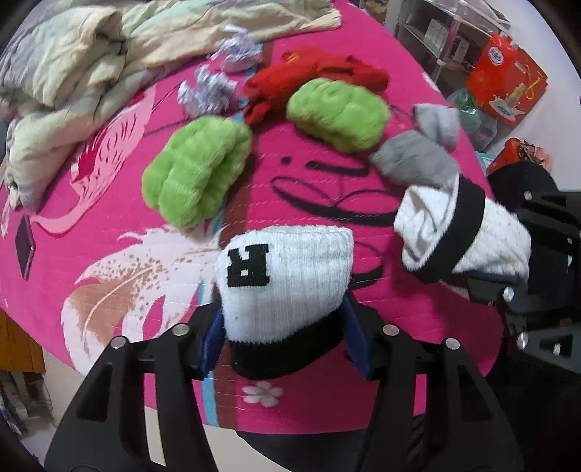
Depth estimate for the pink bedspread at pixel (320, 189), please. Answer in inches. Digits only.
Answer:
7.4
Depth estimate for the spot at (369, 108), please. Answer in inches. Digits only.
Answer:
6.4
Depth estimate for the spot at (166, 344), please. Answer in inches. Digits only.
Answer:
2.5
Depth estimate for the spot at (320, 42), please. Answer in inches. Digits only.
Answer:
11.5
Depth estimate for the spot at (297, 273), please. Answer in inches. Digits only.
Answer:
3.4
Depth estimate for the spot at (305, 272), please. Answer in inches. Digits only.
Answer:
3.5
